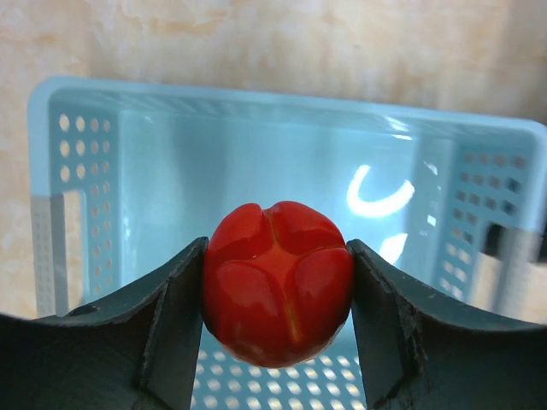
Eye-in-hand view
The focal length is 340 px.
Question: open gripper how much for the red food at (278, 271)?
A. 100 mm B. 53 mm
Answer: B

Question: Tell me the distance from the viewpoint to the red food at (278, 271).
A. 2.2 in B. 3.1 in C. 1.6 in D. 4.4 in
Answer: D

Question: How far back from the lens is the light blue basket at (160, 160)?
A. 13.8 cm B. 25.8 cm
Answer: B

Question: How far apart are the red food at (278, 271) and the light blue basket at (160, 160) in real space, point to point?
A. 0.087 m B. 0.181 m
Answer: B

